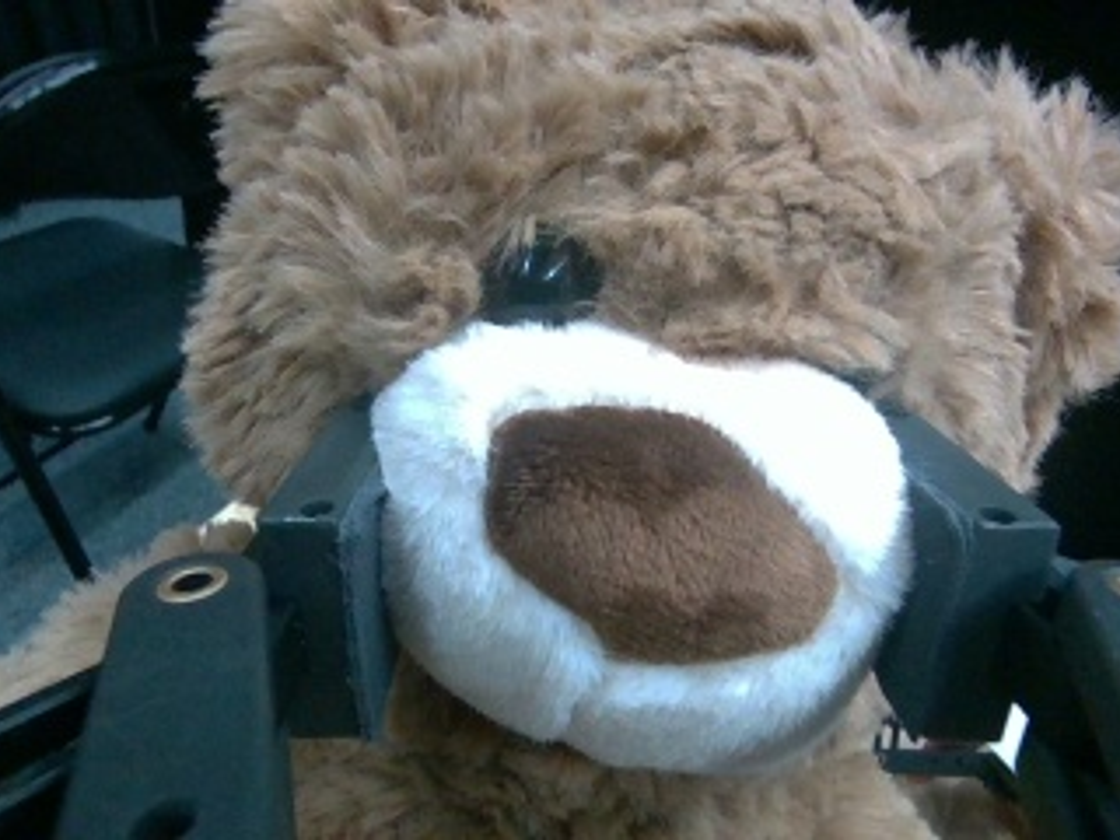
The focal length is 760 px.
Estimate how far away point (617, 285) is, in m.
0.09
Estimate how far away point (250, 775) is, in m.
0.05
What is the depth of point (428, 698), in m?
0.09
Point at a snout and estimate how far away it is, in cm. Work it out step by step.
Position in the image: (649, 544)
Endpoints: (531, 414), (766, 649)
Apparent size = sqrt((766 - 531)^2 + (649 - 414)^2) = 332 px
Actual size ≈ 3.5 cm
Distance from the camera = focal length * actual size / apparent size = 760 * 3.5 / 332 = 8.0 cm
